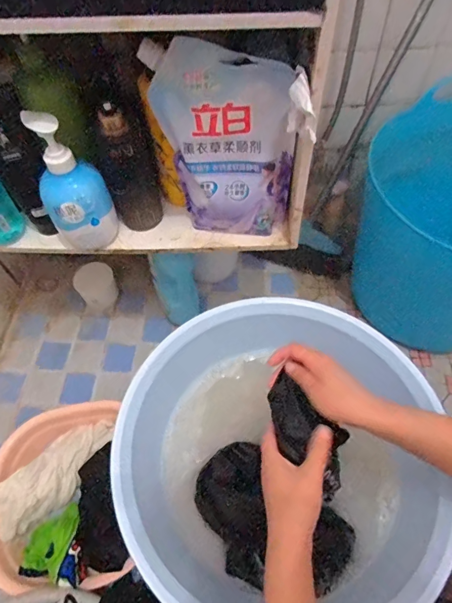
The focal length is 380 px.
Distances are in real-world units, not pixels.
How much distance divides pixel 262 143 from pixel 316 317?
0.250m

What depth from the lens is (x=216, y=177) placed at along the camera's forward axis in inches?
20.30

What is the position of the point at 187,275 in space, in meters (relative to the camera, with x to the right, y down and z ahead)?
(-0.089, -0.059, 0.877)

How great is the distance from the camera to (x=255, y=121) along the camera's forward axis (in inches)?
18.28

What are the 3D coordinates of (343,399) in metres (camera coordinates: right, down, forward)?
(0.125, 0.104, 0.406)

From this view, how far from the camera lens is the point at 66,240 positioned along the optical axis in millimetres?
585

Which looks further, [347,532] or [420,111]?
[420,111]

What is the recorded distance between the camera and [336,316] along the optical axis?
0.543 m

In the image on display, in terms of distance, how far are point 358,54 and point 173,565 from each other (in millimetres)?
916

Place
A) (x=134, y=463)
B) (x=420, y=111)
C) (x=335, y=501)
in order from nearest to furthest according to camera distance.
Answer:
(x=134, y=463)
(x=335, y=501)
(x=420, y=111)

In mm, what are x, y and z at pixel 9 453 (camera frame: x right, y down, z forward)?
(-372, 261, 657)

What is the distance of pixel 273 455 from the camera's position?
405 mm

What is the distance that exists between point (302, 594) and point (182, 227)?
0.486 meters

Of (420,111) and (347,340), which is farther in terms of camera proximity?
(420,111)

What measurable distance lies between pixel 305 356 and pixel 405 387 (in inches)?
6.53

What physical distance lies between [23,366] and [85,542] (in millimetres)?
426

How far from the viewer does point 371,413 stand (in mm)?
392

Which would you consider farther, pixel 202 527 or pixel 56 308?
pixel 56 308

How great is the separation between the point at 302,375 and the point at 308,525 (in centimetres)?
14.8

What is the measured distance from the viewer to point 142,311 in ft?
2.970

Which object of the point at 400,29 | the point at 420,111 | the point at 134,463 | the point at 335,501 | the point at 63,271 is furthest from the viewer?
the point at 63,271

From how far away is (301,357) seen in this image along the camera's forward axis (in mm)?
444

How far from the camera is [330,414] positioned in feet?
1.335
